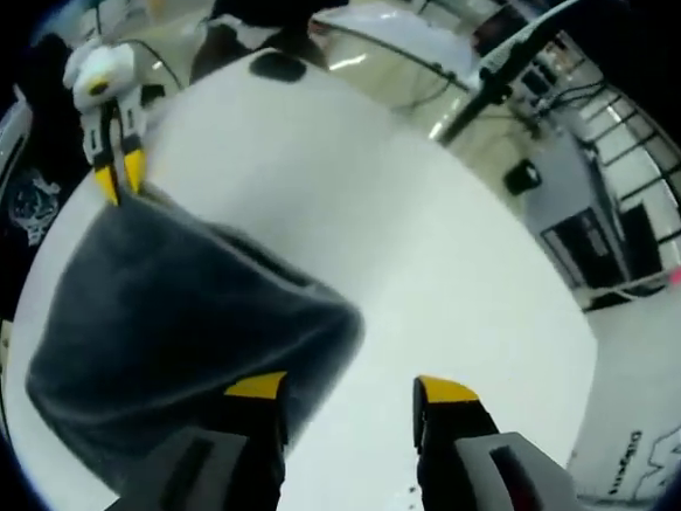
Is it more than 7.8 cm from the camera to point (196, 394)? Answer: Yes.
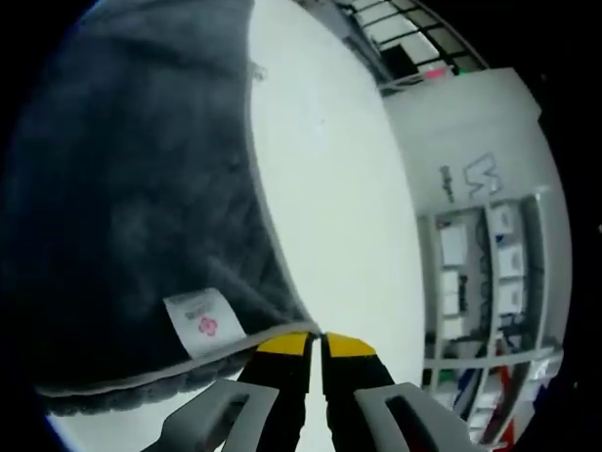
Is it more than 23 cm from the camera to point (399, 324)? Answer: Yes.
